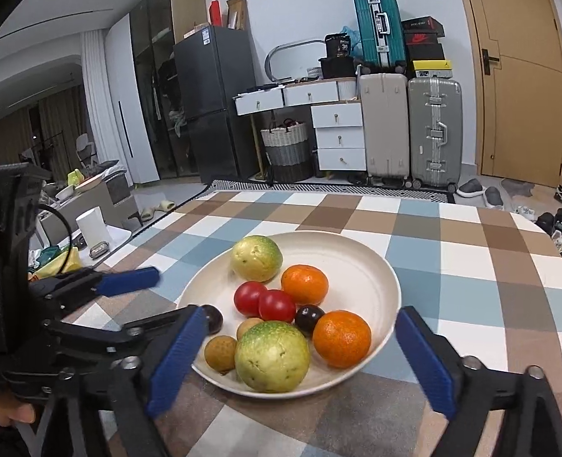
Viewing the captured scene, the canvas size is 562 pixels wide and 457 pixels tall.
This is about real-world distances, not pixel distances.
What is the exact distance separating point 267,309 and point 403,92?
1.80m

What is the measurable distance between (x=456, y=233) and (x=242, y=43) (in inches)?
104.12

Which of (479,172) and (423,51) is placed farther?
(479,172)

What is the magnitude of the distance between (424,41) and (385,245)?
1927 mm

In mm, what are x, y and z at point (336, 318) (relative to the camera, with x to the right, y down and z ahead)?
(40, 65, 175)

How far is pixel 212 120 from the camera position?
2.26 meters

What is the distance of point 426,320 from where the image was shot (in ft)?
0.65

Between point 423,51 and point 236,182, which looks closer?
point 423,51

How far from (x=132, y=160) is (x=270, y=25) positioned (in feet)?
8.79

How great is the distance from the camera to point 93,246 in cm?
70.7

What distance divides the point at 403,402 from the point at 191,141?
2.83 metres

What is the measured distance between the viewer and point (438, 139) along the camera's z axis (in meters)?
1.46

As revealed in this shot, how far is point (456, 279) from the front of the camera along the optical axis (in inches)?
9.06

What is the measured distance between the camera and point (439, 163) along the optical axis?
153.4 cm

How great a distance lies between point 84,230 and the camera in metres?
0.68

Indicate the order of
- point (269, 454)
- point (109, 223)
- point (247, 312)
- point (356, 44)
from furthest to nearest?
point (356, 44) → point (109, 223) → point (247, 312) → point (269, 454)

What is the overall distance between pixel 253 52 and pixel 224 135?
956mm

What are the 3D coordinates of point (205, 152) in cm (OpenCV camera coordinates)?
(-79.0, -78.5, 250.4)

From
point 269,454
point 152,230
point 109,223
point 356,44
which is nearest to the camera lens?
point 269,454

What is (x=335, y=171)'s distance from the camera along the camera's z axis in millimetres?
2061

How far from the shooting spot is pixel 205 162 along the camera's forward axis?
2.57 m

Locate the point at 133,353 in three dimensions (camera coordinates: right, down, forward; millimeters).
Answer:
(-63, 50, 84)

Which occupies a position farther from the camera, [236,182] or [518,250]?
[236,182]
